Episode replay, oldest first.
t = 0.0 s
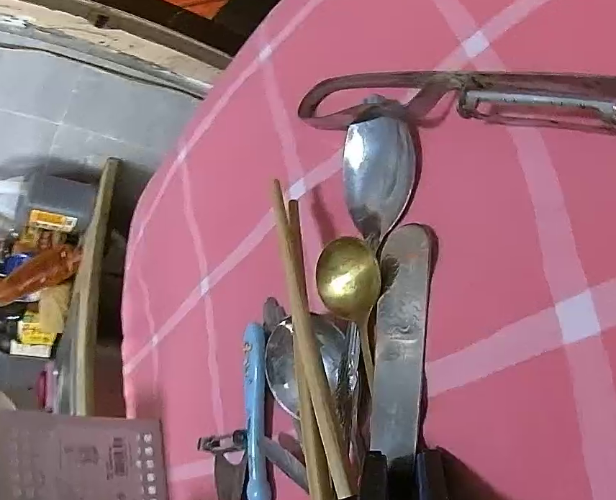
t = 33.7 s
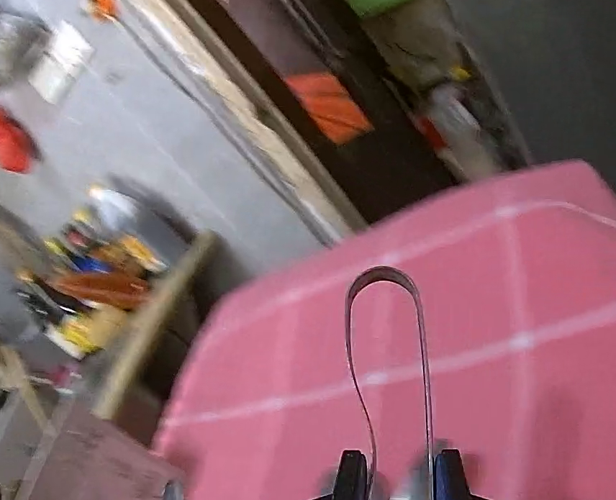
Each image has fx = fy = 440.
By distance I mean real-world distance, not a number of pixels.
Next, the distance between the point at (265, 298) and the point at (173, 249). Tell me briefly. Close to 48.6 cm.
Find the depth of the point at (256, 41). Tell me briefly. I'd say 138.1 cm.
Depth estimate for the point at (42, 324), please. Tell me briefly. Roughly 93.5 cm from the viewpoint.
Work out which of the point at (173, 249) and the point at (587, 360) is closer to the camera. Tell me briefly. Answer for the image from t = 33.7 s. The point at (587, 360) is in front.
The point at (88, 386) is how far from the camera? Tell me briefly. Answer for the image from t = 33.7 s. 87.9 cm, roughly.
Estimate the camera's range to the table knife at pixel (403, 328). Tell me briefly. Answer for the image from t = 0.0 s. Looks like 11.8 cm.
